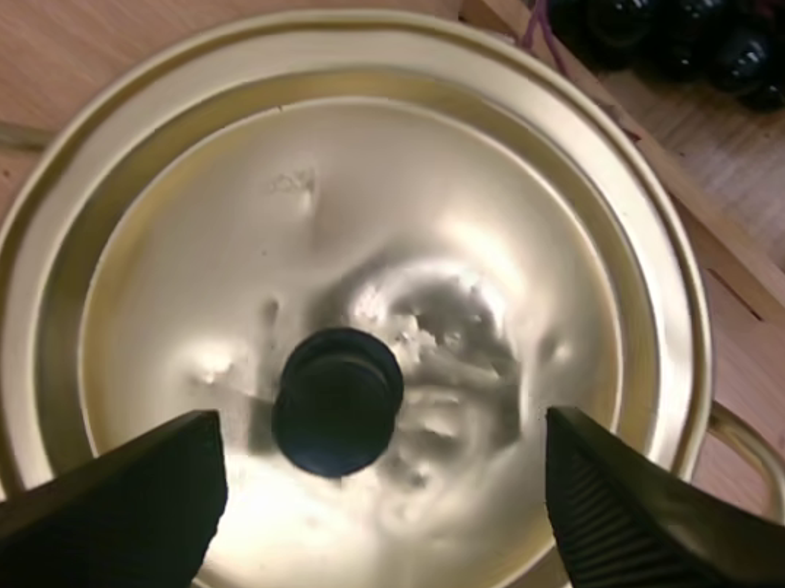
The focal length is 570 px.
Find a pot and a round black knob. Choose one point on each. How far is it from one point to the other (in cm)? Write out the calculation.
Pot: at (387, 175), depth ≈ 13.3 cm
Round black knob: at (339, 400), depth ≈ 10.6 cm
Difference across the image ≈ 4.8 cm
Depth difference = 13.3 - 10.6 = 2.7 cm
Straight-line distance = sqrt(difference across the image^2 + depth difference^2) = sqrt(4.8^2 + 2.7^2) = 5.5 cm
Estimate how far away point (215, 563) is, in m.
0.141
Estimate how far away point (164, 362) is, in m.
0.134
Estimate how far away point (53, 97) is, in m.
0.192
